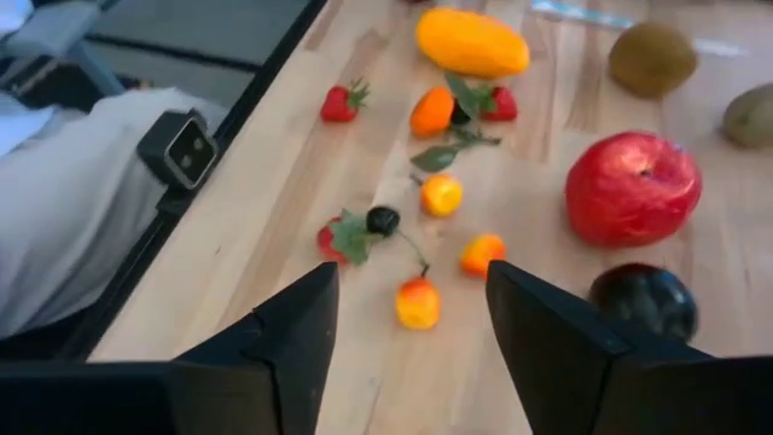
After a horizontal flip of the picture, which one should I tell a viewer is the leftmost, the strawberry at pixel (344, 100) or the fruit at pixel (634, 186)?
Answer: the fruit
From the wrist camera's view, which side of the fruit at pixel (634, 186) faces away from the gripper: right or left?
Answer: right
